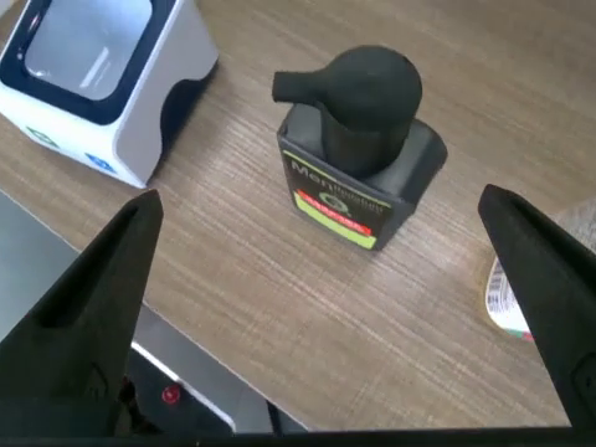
<question>camera distance: the surface at <122, 51> less than the surface at <316, 96>?
1) No 2) Yes</question>
<answer>1)</answer>
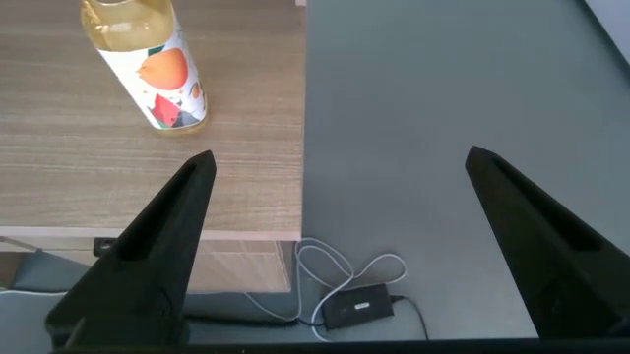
<question>camera distance: the surface at <393, 147> less than the surface at <373, 295>?
1) No 2) Yes</question>
<answer>1)</answer>
